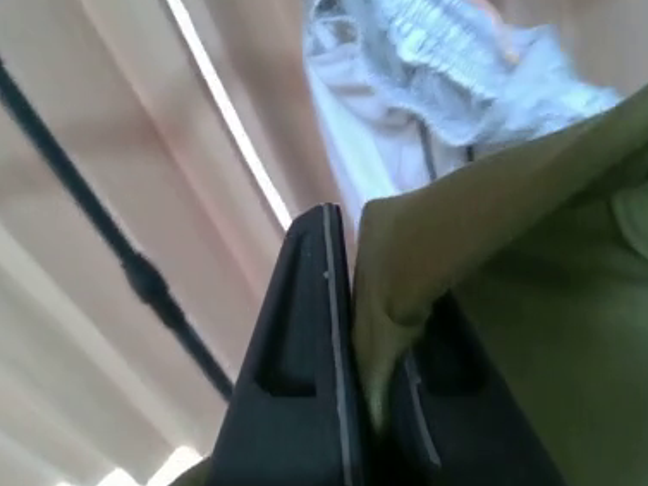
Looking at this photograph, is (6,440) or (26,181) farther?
(6,440)

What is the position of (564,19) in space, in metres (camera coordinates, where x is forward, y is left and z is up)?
(0.732, -0.309, 0.288)

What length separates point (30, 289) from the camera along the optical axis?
977mm

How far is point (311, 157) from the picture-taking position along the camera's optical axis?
87.2cm

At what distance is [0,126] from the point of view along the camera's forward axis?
2.590 ft

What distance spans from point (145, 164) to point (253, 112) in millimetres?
197

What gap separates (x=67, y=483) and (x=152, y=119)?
40.26 inches

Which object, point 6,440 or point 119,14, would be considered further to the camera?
point 6,440

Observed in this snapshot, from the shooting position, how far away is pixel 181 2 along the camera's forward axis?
0.718m

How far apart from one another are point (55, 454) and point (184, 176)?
2.680ft

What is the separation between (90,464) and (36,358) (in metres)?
0.401

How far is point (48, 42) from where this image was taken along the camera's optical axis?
0.743 meters

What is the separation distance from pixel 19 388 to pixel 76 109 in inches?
25.13

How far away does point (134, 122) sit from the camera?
0.830m

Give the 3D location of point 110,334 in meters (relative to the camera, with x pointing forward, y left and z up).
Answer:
(1.076, 0.415, -0.178)

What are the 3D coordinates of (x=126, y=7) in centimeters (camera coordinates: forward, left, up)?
(72.4, 25.7, 30.6)

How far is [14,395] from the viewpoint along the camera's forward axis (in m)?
1.124

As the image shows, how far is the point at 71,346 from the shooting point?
1.074m

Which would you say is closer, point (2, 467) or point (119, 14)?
point (119, 14)

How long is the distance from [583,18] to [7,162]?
832 mm

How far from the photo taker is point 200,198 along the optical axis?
0.925 meters
